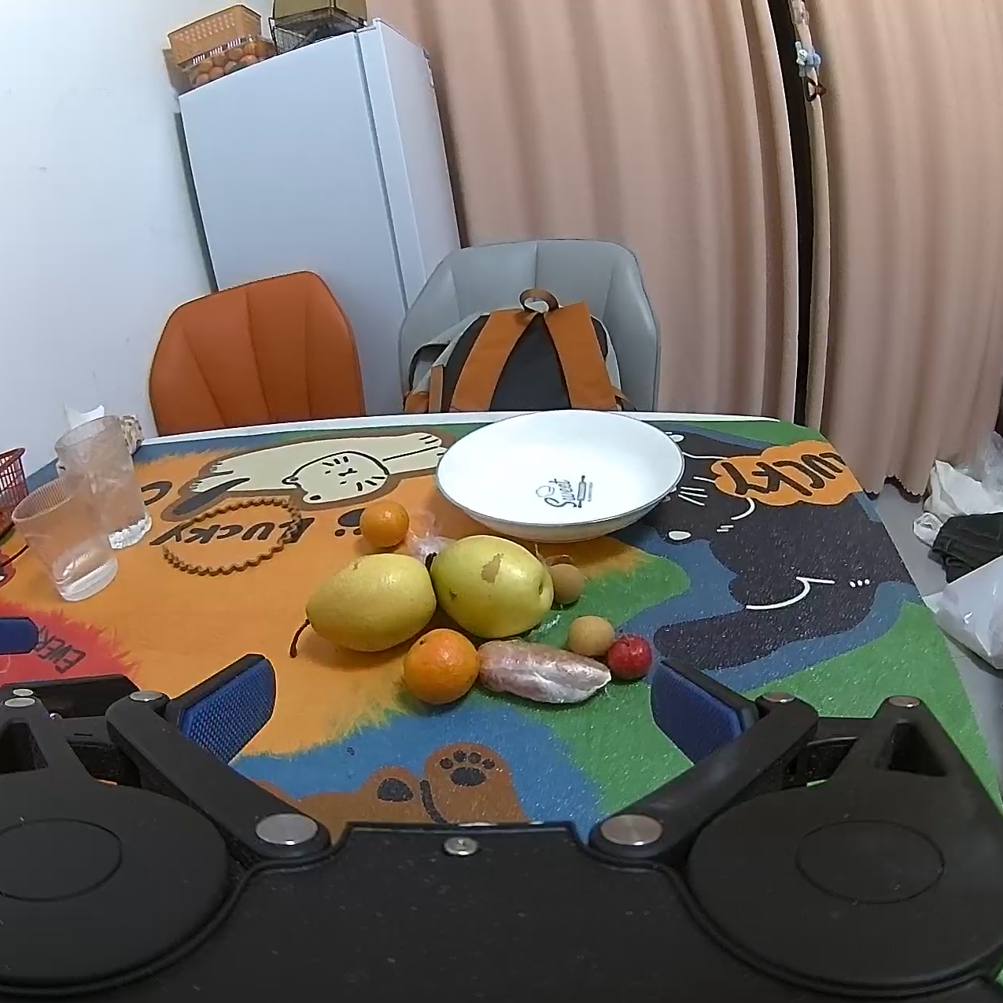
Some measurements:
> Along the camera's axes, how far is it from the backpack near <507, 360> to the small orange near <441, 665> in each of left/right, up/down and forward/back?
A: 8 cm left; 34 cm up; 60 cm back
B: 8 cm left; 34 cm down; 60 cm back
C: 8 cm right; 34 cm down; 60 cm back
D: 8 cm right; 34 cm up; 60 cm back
B
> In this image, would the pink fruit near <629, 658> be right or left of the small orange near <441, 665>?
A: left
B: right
B
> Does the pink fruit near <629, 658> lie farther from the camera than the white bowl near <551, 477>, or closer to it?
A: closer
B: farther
A
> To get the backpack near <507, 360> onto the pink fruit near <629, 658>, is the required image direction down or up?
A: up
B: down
B
